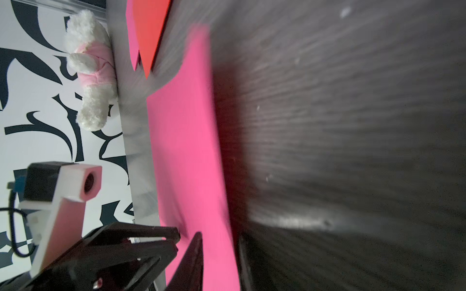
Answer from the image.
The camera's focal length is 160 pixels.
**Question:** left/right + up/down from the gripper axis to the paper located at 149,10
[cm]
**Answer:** Move 7.8 centimetres to the left and 13.0 centimetres up.

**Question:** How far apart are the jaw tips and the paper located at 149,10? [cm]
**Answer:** Estimated at 20.8 centimetres.

